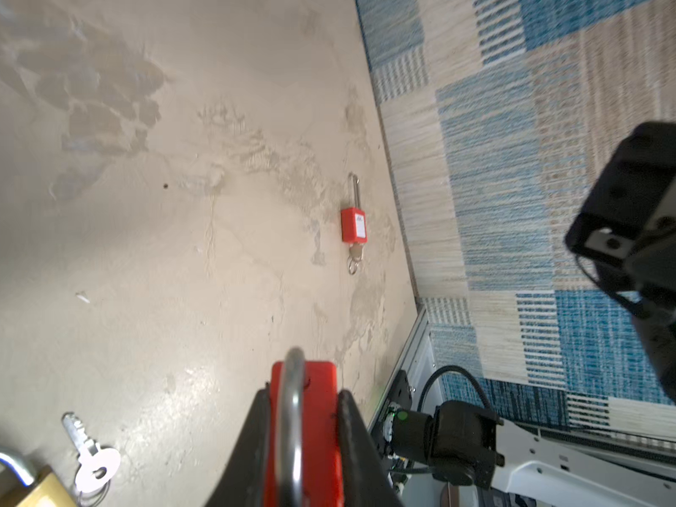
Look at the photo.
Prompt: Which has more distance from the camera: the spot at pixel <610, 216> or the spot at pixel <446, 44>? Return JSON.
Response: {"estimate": "spot at pixel <446, 44>"}

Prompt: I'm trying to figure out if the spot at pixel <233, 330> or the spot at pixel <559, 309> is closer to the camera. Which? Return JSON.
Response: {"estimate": "spot at pixel <233, 330>"}

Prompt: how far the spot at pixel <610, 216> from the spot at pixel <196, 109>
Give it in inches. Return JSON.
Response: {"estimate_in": 11.3}

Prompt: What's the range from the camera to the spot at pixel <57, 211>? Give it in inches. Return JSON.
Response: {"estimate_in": 5.6}

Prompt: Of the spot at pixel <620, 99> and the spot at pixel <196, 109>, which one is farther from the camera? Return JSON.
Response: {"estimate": "spot at pixel <620, 99>"}

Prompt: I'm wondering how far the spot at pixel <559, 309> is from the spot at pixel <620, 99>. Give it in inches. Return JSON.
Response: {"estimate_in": 13.4}

